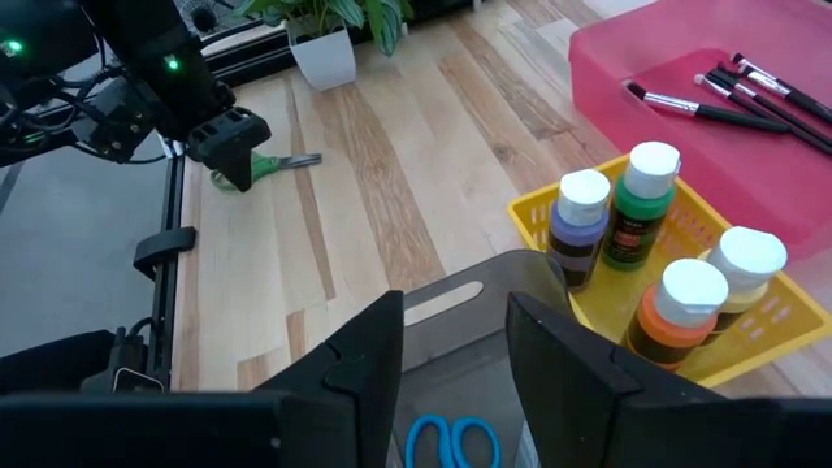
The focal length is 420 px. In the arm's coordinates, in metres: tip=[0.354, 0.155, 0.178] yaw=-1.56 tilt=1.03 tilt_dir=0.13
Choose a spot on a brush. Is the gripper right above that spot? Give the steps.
Brush: at (749, 122)
Going straight down, the gripper lands at: (498, 451)
Gap right in the picture ≈ 0.245 m
Gap up in the picture ≈ 0.245 m
Picture right, in the arm's axes = (cos(yaw), sin(yaw)) = (cos(-1.56), sin(-1.56)) = (0.011, -1.000)
Picture up, in the arm's axes = (-sin(yaw), cos(yaw)) = (1.000, 0.011)
Move = gap right · picture right + gap up · picture up = 0.245 · (0.011, -1.000) + 0.245 · (1.000, 0.011) = (0.248, -0.242) m
New position = tip + move = (0.354, 0.155) + (0.248, -0.242) = (0.602, -0.087) m
Length of the move = √(0.248² + (-0.242)²) = 0.347 m
Lined up (within 0.02 m)? 0.347 ≥ 0.02, so no
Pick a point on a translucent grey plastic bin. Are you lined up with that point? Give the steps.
Translucent grey plastic bin: at (458, 382)
Going straight down, the gripper lands at: (498, 451)
Gap right in the picture ≈ -0.022 m
Gap up in the picture ≈ 0.044 m
Picture right, in the arm's axes = (cos(yaw), sin(yaw)) = (cos(-1.56), sin(-1.56)) = (0.011, -1.000)
Picture up, in the arm's axes = (-sin(yaw), cos(yaw)) = (1.000, 0.011)
Move = gap right · picture right + gap up · picture up = -0.022 · (0.011, -1.000) + 0.044 · (1.000, 0.011) = (0.044, 0.022) m
New position = tip + move = (0.354, 0.155) + (0.044, 0.022) = (0.398, 0.177) m
Length of the move = √(0.044² + 0.022²) = 0.049 m
Lined up (within 0.02 m)? 0.049 ≥ 0.02, so no
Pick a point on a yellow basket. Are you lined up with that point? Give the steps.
Yellow basket: at (784, 324)
Going straight down, the gripper lands at: (498, 451)
Gap right in the picture ≈ 0.168 m
Gap up in the picture ≈ 0.052 m
Picture right, in the arm's axes = (cos(yaw), sin(yaw)) = (cos(-1.56), sin(-1.56)) = (0.011, -1.000)
Picture up, in the arm's axes = (-sin(yaw), cos(yaw)) = (1.000, 0.011)
Move = gap right · picture right + gap up · picture up = 0.168 · (0.011, -1.000) + 0.052 · (1.000, 0.011) = (0.054, -0.167) m
New position = tip + move = (0.354, 0.155) + (0.054, -0.167) = (0.408, -0.012) m
Length of the move = √(0.054² + (-0.167)²) = 0.176 m
Lined up (within 0.02 m)? 0.176 ≥ 0.02, so no
